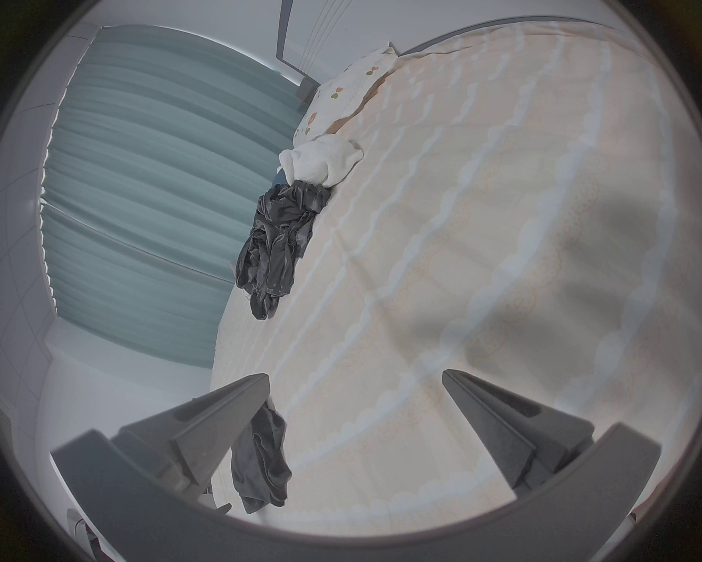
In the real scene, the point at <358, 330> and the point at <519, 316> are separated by 0.139 m, point to point.
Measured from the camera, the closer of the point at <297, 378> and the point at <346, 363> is the point at <346, 363>.
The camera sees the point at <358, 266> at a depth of 0.220 m.
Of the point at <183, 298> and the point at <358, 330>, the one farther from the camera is the point at <183, 298>.
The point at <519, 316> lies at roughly 0.088 m from the camera.
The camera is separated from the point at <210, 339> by 1.938 m.
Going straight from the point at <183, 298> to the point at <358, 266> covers 2.153 m.
